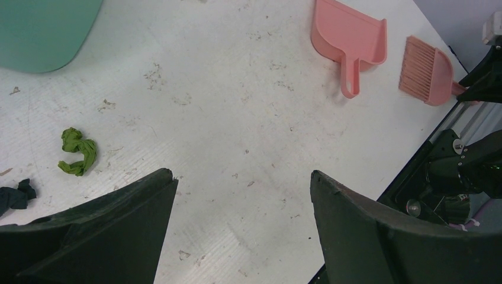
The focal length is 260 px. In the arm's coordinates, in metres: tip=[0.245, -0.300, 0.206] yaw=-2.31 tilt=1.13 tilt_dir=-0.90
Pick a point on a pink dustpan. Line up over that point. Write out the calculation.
Pink dustpan: pixel (349, 34)
Where the gripper would land: (200, 189)
Gap right in the image ≈ 0.244 m
Gap up in the image ≈ 0.273 m
Image right, in the arm's axes = (cos(yaw), sin(yaw)) = (cos(-2.31), sin(-2.31)) = (-0.674, -0.739)
Image up, in the arm's axes = (-sin(yaw), cos(yaw)) = (0.739, -0.674)
Move = gap right × image right + gap up × image up = 0.244 × (-0.674, -0.739) + 0.273 × (0.739, -0.674) = (0.037, -0.364) m
Goal = tip + move = (0.245, -0.300) + (0.037, -0.364) = (0.282, -0.664) m
Length of the move = √(0.037² + (-0.364)²) = 0.366 m
Lined up before the move (within 0.02 m)? 0.366 ≥ 0.02, so no
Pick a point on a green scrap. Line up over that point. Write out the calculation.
Green scrap: pixel (76, 144)
Where the gripper would land: (200, 189)
Gap right in the image ≈ -0.140 m
Gap up in the image ≈ 0.044 m
Image right, in the arm's axes = (cos(yaw), sin(yaw)) = (cos(-2.31), sin(-2.31)) = (-0.674, -0.739)
Image up, in the arm's axes = (-sin(yaw), cos(yaw)) = (0.739, -0.674)
Move = gap right × image right + gap up × image up = -0.140 × (-0.674, -0.739) + 0.044 × (0.739, -0.674) = (0.127, 0.074) m
Goal = tip + move = (0.245, -0.300) + (0.127, 0.074) = (0.372, -0.226) m
Length of the move = √(0.127² + 0.074²) = 0.147 m
Lined up before the move (within 0.02 m)? 0.147 ≥ 0.02, so no
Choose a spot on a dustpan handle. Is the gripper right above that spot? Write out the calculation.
Dustpan handle: pixel (349, 62)
Where the gripper would land: (200, 189)
Gap right in the image ≈ 0.218 m
Gap up in the image ≈ 0.200 m
Image right, in the arm's axes = (cos(yaw), sin(yaw)) = (cos(-2.31), sin(-2.31)) = (-0.674, -0.739)
Image up, in the arm's axes = (-sin(yaw), cos(yaw)) = (0.739, -0.674)
Move = gap right × image right + gap up × image up = 0.218 × (-0.674, -0.739) + 0.200 × (0.739, -0.674) = (0.001, -0.296) m
Goal = tip + move = (0.245, -0.300) + (0.001, -0.296) = (0.246, -0.596) m
Length of the move = √(0.001² + (-0.296)²) = 0.296 m
Lined up (within 0.02 m)? 0.296 ≥ 0.02, so no
